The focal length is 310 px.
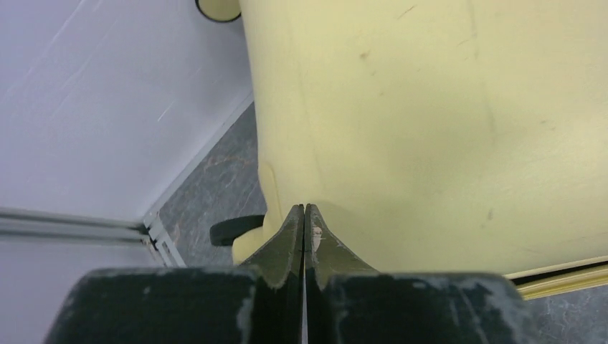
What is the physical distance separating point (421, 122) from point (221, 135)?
395 mm

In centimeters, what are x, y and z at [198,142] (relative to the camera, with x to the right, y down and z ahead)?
(-18.4, -5.0, 51.4)

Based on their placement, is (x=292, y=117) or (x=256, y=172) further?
(x=256, y=172)

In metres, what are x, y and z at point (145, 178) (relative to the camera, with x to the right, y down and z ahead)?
(-0.263, 0.009, 0.498)

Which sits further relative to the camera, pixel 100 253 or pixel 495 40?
pixel 100 253

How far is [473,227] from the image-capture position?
0.16m

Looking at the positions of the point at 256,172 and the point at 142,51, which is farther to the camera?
the point at 256,172

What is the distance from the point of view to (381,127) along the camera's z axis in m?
0.17

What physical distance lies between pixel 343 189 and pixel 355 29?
3.64 inches

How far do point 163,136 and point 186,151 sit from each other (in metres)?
0.05

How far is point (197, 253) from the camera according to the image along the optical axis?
1.524ft

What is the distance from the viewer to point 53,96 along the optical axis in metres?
0.34

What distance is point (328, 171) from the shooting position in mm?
183

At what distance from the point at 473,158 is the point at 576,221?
56 millimetres

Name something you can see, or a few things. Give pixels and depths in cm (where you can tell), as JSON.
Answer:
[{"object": "black caster wheel", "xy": [237, 229]}, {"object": "shell", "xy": [430, 107], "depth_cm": 16.4}]

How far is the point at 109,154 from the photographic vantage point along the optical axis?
43.0cm

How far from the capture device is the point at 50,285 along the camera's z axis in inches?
14.93

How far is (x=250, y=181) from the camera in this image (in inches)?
18.00
